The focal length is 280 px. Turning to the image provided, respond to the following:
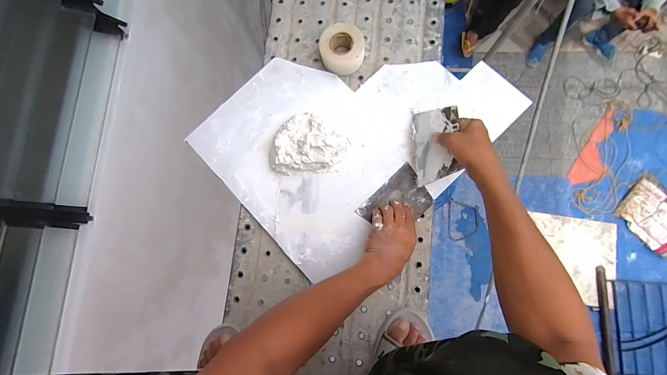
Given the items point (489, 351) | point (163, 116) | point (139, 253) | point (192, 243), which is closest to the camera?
point (489, 351)

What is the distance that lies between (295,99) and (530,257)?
556mm

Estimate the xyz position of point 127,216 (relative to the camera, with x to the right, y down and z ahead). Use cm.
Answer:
(-77.9, 10.9, 106.1)

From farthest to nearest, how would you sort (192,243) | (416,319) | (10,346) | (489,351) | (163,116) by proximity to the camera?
(192,243) → (163,116) → (10,346) → (416,319) → (489,351)

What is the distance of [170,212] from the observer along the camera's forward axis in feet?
4.36

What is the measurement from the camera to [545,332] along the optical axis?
34.2 cm

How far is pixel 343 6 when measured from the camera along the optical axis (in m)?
0.73

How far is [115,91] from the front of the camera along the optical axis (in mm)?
993

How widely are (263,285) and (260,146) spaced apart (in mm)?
318

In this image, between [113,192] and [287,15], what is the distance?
2.778 ft

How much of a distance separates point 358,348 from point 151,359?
1.21m

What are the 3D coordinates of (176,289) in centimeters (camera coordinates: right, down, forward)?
(-79.7, 51.7, 142.5)

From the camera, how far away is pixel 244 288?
24.68 inches

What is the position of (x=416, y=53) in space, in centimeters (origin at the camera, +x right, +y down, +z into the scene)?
(20.5, -33.0, 69.0)

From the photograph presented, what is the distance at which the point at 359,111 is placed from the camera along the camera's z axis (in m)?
0.66

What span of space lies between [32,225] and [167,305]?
72.8cm

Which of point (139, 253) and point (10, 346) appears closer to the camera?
point (10, 346)

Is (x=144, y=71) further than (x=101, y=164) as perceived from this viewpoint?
Yes

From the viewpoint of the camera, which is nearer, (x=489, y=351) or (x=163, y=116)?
(x=489, y=351)

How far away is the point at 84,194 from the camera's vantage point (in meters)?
0.88

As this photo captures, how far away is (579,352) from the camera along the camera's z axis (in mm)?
321

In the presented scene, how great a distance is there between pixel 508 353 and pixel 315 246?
1.404 feet

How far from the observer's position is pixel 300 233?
0.61m
